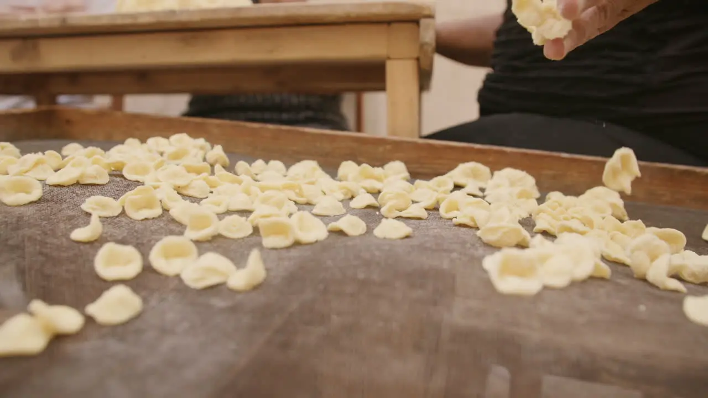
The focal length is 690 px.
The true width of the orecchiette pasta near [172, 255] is 0.9 in.
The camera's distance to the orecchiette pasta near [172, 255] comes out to 12.4 in.
